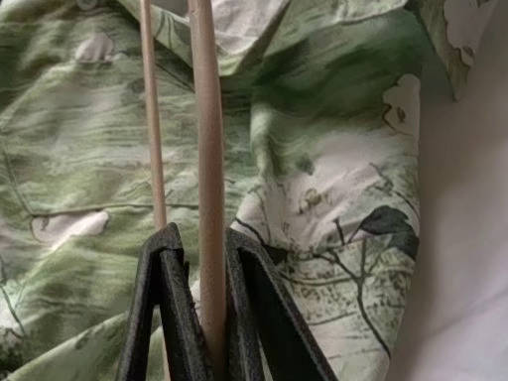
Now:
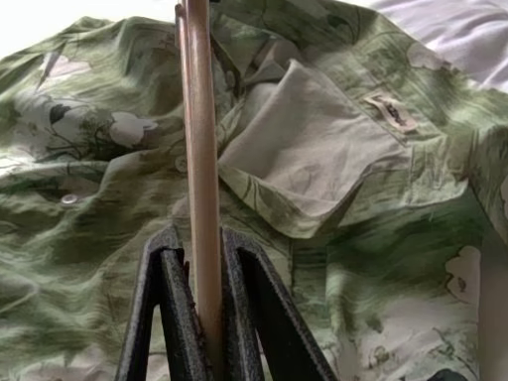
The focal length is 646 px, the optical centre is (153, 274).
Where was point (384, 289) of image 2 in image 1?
[315, 127]
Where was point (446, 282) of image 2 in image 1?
[384, 113]
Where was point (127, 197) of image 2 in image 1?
[23, 42]
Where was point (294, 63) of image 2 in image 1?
out of view
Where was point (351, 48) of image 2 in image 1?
out of view
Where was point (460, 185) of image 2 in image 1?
out of view
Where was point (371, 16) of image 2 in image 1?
out of view
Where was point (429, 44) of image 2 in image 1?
out of view
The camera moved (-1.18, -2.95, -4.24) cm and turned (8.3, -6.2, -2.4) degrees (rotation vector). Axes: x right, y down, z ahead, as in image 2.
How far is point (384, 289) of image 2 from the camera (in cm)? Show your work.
Match in image 1: (315, 127)
Lens distortion: small
Corrected for the turn = (315, 127) rotated by (-8.3, 6.2, 2.4) degrees = (392, 228)
Disparity in y = 228 - 289 = -61 px
Pixels from centre = 228 - 274 = -46 px
Depth = (focal length * move down - pixels from centre * move ahead) / disparity = (646 * (-2.95) - (-46) * (-4.24)) / (-61) = (-1905.7 - 195.04) / (-61) = -2100.74 / (-61) = 34.4 cm
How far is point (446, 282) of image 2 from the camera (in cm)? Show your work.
Match in image 1: (384, 113)
Lens distortion: small
Corrected for the turn = (384, 113) rotated by (-8.3, 6.2, 2.4) degrees = (464, 216)
Disparity in y = 216 - 282 = -66 px
Pixels from centre = 216 - 274 = -58 px
Depth = (focal length * move down - pixels from centre * move ahead) / disparity = (646 * (-2.95) - (-58) * (-4.24)) / (-66) = (-1905.7 - 245.92) / (-66) = -2151.62 / (-66) = 32.6 cm
